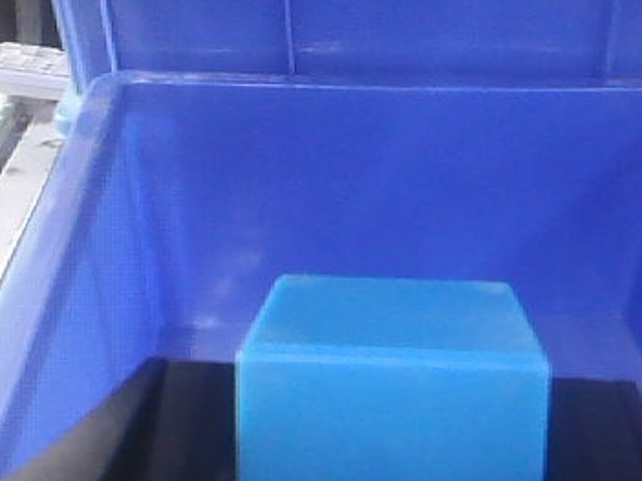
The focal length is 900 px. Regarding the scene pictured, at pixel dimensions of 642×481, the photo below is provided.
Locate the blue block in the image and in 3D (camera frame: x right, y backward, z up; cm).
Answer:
(390,441), at (0.8, -10.3, -2.3)

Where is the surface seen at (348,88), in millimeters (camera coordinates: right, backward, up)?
(15, -521, 87)

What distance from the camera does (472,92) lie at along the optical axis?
0.526 metres

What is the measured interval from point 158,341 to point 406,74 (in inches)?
8.83

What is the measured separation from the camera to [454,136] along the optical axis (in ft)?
1.763

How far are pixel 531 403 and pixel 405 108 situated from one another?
1.445 ft

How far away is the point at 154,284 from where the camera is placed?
55.9 centimetres

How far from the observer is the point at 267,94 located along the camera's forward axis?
521mm

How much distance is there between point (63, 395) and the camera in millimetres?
360

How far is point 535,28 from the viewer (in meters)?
0.547

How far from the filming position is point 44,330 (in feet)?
1.117

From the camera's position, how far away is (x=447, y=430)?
10.1 centimetres

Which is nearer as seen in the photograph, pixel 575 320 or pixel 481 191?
pixel 481 191

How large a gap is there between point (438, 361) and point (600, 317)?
53.1 centimetres

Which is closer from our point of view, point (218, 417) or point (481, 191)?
point (218, 417)

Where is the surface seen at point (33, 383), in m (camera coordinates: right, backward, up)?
(-0.099, -0.321, -0.049)

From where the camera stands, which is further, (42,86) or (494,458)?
(42,86)

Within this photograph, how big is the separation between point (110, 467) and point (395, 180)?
466mm
